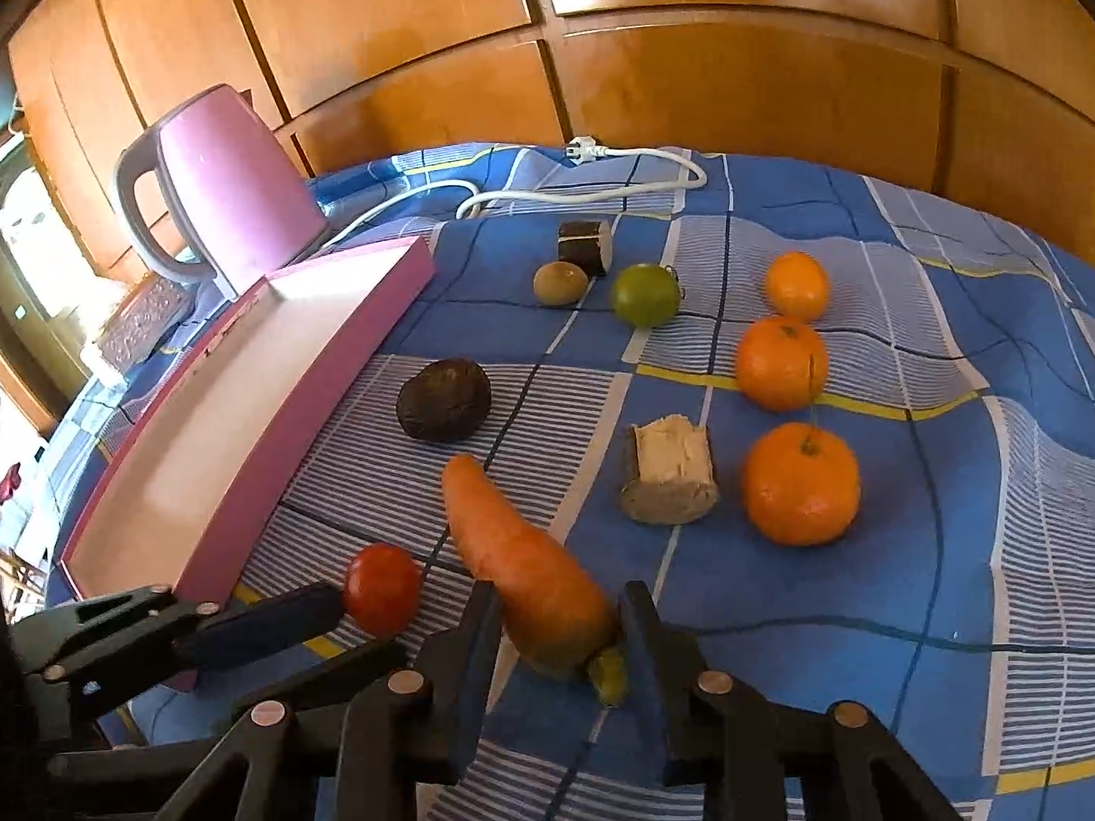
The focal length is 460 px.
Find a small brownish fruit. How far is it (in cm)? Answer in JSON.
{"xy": [559, 283], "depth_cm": 23.1}
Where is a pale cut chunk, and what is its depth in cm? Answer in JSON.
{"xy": [669, 471], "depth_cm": 13.3}
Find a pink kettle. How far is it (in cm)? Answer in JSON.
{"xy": [223, 193], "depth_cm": 29.4}
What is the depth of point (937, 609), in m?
0.100
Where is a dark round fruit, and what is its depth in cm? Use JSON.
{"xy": [443, 400], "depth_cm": 18.3}
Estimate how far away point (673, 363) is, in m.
0.199
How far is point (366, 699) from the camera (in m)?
0.069
